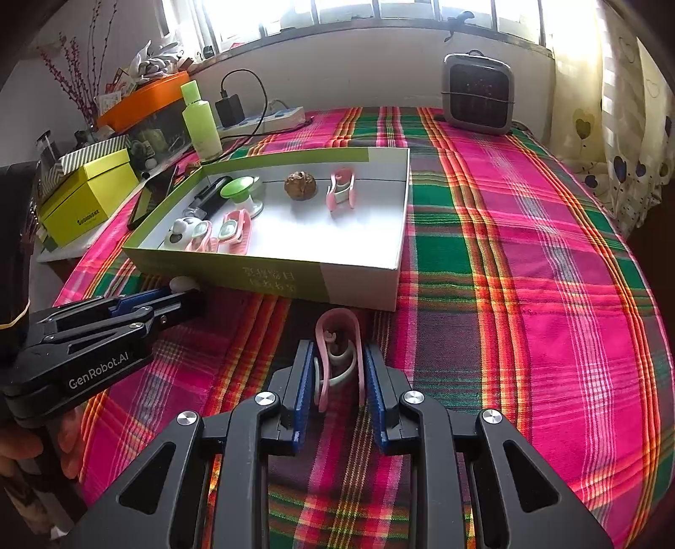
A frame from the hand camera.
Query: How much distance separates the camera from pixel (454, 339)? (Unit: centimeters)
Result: 12.8 centimeters.
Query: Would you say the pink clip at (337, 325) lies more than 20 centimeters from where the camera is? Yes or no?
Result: No.
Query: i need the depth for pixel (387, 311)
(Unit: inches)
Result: 5.7 inches.
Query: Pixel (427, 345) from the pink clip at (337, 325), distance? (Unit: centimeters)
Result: 4.9 centimeters.
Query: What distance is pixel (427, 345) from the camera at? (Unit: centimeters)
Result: 12.9 centimeters.
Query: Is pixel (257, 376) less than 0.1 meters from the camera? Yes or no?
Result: No.
